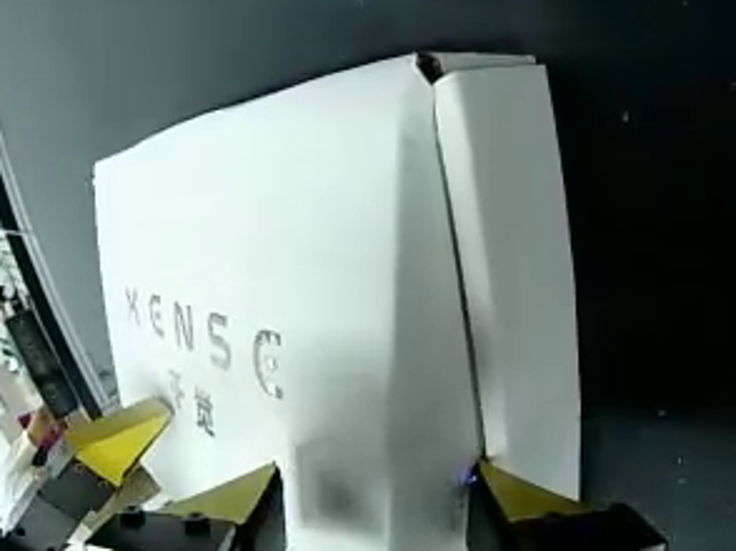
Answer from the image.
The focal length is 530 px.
how much behind the point at (436, 63) is the point at (269, 444)
Measure in cm.
Answer:
4.1 cm
Estimate how far the point at (171, 524) lies from the point at (123, 111) in the physical scene. Measure in cm.
Answer:
24.0 cm
Let me know the depth of the point at (722, 86). Measure in cm.
Answer:
7.8 cm
How far off is the point at (286, 459) from whoever took this picture, in cm?
Answer:
12.0 cm
